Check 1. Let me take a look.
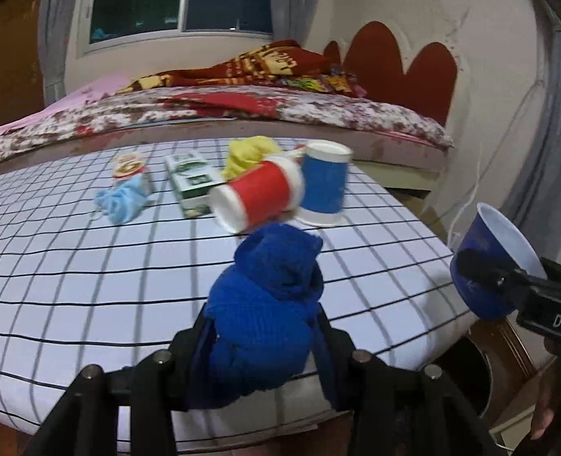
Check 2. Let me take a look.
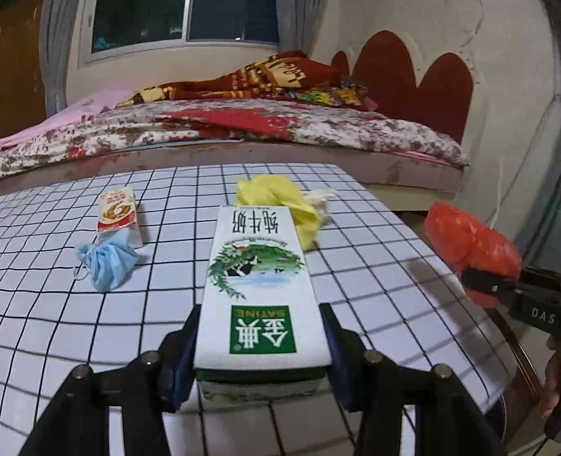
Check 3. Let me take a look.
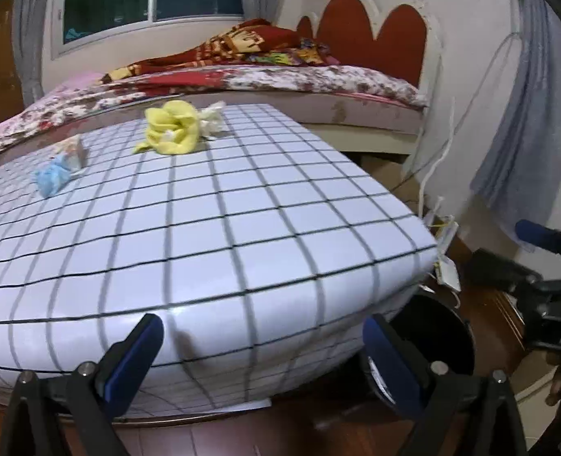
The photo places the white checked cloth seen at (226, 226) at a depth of 7.2 inches.
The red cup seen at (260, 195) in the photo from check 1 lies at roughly 9.2 inches from the camera.
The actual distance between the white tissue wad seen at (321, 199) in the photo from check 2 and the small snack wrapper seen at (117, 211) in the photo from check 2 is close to 9.5 inches.
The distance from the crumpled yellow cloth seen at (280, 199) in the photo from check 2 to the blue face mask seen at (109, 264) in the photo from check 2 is 7.3 inches.
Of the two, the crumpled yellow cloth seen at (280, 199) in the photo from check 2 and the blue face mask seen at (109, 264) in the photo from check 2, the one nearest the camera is the blue face mask.
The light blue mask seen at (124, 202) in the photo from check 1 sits 9.6 inches from the camera.
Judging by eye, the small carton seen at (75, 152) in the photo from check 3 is 10.1 inches from the camera.
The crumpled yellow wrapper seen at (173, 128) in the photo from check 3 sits 11.5 inches from the camera.
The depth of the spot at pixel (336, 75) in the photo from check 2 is 48.2 inches.
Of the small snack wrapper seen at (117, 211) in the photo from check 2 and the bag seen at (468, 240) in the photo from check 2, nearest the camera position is the bag.
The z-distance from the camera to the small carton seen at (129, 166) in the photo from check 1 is 11.8 inches.
